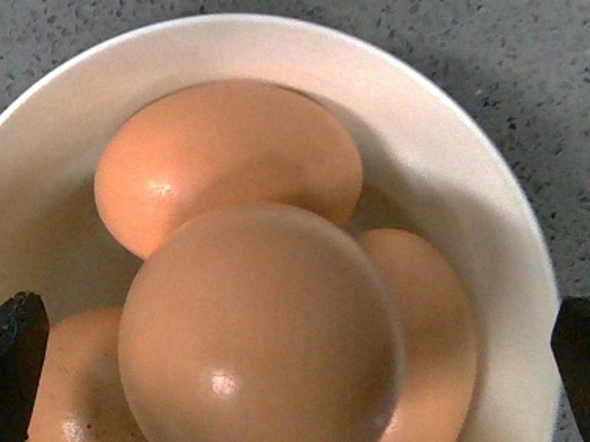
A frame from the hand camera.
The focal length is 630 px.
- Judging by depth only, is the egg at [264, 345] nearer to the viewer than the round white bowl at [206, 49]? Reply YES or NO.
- YES
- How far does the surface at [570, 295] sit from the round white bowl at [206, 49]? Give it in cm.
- Around 11.7cm
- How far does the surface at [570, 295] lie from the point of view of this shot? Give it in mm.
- Around 174mm
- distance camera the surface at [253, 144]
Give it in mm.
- Around 121mm
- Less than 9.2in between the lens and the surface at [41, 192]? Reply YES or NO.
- YES
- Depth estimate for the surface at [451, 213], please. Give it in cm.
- Around 13.6cm
